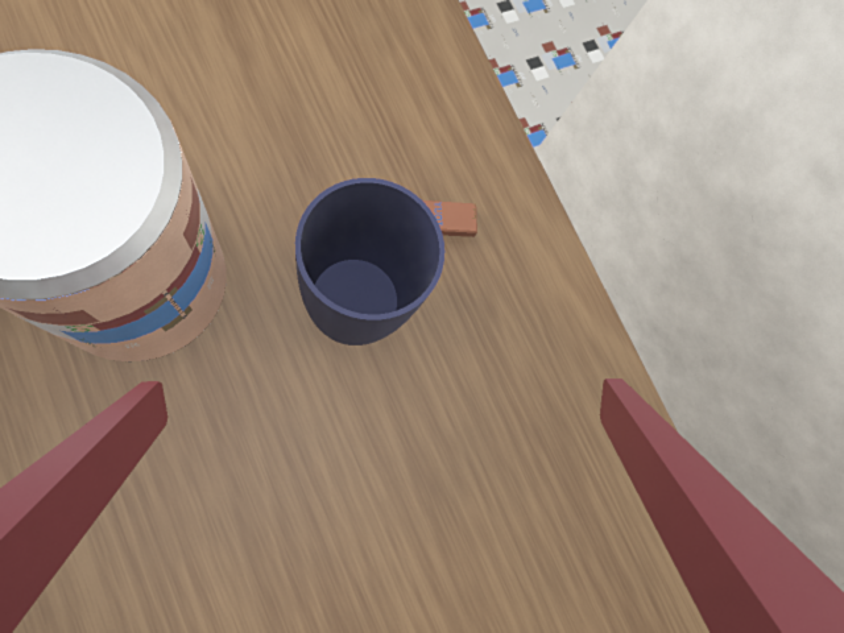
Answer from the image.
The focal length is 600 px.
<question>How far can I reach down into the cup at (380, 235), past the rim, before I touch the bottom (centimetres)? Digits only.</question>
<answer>7</answer>
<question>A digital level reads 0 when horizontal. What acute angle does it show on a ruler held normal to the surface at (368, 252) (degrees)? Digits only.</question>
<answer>8</answer>
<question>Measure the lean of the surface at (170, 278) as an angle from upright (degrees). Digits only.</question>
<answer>0</answer>
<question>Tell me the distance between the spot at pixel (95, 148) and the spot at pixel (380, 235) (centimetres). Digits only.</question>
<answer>12</answer>
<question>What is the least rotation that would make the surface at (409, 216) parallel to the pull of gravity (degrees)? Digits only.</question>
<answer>1</answer>
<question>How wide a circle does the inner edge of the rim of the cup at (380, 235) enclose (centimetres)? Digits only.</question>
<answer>5</answer>
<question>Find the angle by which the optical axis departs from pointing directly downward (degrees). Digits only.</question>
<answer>17</answer>
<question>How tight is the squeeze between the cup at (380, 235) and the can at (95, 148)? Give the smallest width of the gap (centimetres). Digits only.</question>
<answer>3</answer>
